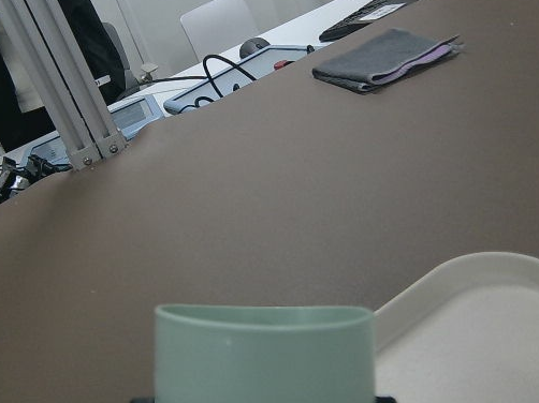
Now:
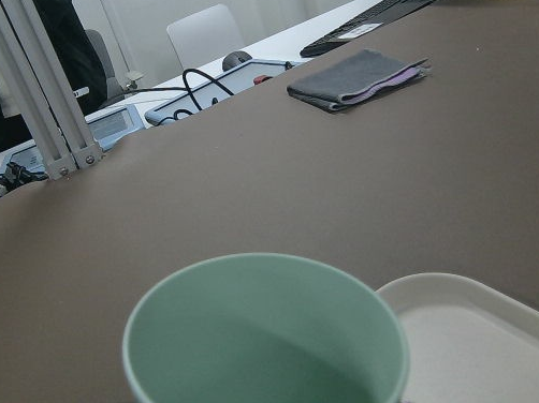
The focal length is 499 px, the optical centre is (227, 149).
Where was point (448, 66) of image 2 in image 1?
[481, 42]
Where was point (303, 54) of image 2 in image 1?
[322, 38]
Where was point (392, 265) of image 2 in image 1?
[441, 246]
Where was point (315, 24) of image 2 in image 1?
[331, 8]
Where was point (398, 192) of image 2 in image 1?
[441, 171]
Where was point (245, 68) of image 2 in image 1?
[263, 54]
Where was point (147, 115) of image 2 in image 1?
[166, 104]
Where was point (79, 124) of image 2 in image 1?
[102, 113]
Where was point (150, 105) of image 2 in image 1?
[169, 94]
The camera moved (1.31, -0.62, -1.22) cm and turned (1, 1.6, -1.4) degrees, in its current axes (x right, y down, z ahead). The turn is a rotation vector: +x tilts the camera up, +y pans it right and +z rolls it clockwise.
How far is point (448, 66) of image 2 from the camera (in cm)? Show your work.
Same point in image 1: (481, 42)
Lens distortion: small
Corrected for the turn = (481, 42) rotated by (-1, -1.6, 1.4) degrees = (465, 58)
Disparity in x = 465 - 448 = 17 px
Pixels from centre = 465 - 227 = 238 px
Depth = (focal length * move right - pixels from centre * move ahead) / disparity = (499 * 1.31 - 238 * (-1.22)) / 17 = (653.69 - (-290.36)) / 17 = 944.05 / 17 = 55.5 cm
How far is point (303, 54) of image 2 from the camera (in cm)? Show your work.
Same point in image 1: (322, 38)
Lens distortion: small
Corrected for the turn = (322, 38) rotated by (-1, -1.6, 1.4) degrees = (310, 50)
Disparity in x = 310 - 303 = 7 px, too small to triangulate
Depth: about 114.7 cm
